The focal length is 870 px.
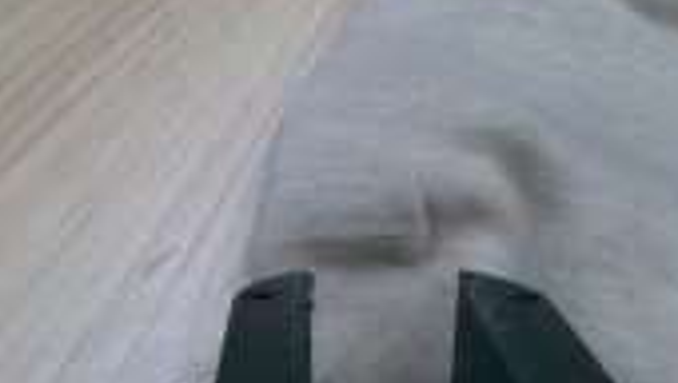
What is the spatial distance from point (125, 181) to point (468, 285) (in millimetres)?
63

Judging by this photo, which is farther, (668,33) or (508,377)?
(668,33)

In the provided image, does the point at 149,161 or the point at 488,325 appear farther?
the point at 149,161

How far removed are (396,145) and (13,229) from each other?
5.9cm

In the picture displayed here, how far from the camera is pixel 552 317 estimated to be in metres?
0.087

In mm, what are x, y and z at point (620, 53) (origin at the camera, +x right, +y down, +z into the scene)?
(41, -20, 133)

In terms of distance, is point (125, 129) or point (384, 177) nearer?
point (384, 177)

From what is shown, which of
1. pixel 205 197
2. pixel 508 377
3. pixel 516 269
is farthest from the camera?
pixel 205 197

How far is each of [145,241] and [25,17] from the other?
0.169 ft

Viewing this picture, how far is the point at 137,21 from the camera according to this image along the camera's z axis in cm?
15.1

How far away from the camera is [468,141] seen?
11.6 centimetres

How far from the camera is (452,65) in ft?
0.426

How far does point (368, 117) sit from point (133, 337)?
0.146 ft

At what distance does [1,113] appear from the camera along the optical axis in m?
0.140

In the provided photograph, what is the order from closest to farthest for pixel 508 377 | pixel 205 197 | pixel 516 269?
pixel 508 377, pixel 516 269, pixel 205 197

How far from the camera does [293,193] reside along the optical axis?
11.3 cm

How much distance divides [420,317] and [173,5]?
80 mm

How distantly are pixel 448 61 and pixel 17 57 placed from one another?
0.072 m

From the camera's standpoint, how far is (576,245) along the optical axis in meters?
0.105

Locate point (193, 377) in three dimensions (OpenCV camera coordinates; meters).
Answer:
(-0.020, 0.025, 0.115)

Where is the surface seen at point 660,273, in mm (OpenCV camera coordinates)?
(38, 10, 103)

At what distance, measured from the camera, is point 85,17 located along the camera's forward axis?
152 millimetres

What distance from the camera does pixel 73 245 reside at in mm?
127
